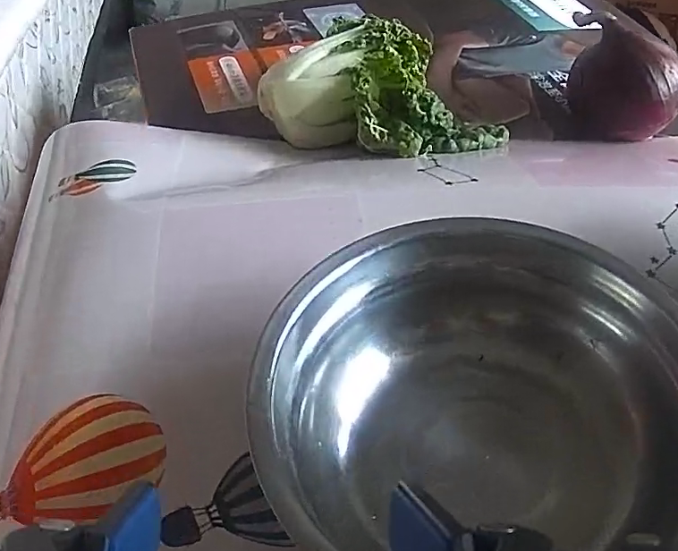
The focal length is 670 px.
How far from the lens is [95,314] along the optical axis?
0.29 metres

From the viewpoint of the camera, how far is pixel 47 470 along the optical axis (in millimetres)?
230

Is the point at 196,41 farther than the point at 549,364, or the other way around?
the point at 196,41

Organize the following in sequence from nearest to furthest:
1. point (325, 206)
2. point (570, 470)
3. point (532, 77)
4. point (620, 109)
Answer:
point (570, 470) → point (325, 206) → point (620, 109) → point (532, 77)

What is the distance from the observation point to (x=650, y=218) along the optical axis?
337 millimetres

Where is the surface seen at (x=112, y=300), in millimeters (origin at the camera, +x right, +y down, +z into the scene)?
(-104, 10, 294)

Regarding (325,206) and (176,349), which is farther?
(325,206)

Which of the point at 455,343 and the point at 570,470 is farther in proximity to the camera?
the point at 455,343

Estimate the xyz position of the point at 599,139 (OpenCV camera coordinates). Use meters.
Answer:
(0.195, -0.103, 0.464)

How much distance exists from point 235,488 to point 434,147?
10.35 inches

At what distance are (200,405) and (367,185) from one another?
0.16 meters

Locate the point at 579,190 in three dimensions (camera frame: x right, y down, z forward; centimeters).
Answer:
(13.4, -4.9, 35.3)

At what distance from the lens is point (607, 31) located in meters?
0.44

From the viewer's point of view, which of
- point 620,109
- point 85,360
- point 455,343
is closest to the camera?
point 455,343

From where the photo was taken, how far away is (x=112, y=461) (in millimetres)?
234

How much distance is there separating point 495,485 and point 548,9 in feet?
2.05

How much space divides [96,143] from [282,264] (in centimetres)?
18.8

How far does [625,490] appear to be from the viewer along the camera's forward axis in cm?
17.9

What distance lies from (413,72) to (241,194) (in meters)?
0.15

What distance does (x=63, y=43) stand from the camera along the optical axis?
767 millimetres

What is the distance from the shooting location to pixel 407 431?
0.20 meters

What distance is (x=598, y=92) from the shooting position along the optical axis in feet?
1.48

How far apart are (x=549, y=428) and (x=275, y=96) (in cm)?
30.0
